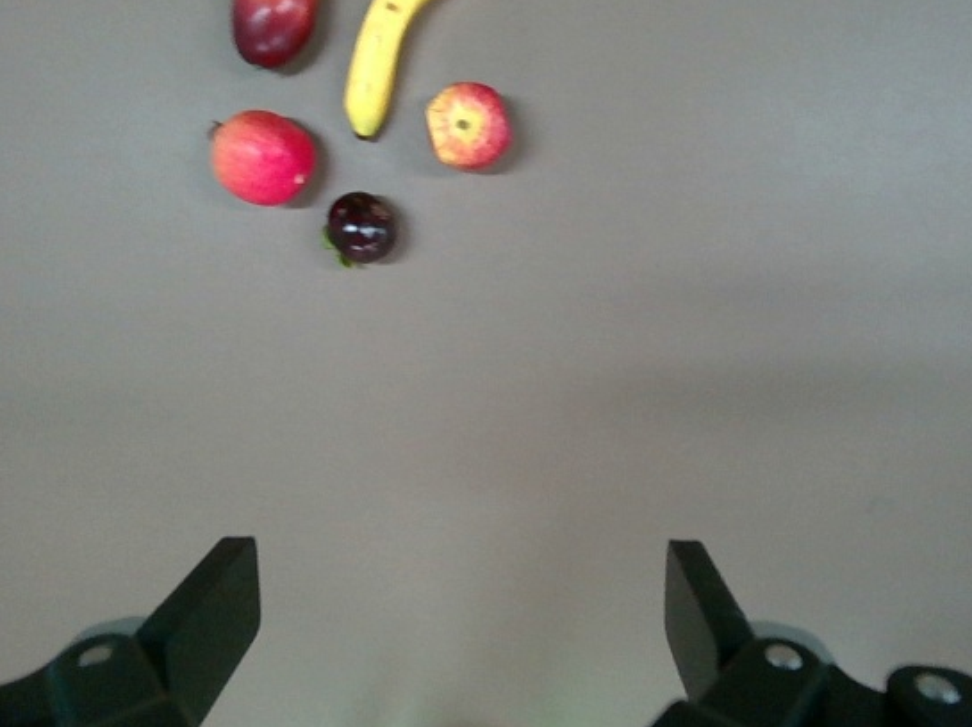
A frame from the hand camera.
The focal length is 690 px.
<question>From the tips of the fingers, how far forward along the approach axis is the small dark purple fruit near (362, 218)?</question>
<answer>41.3 centimetres</answer>
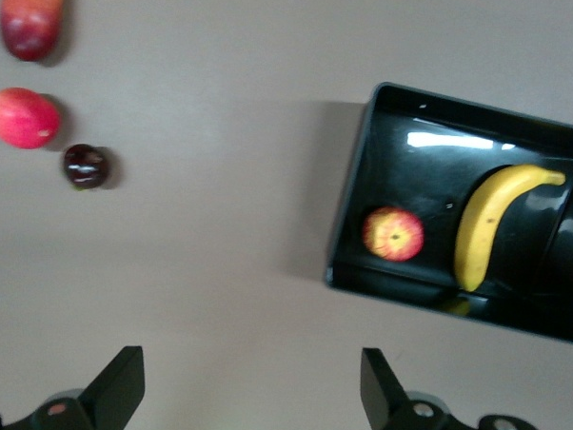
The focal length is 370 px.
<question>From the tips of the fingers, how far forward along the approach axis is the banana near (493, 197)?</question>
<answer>31.4 centimetres</answer>
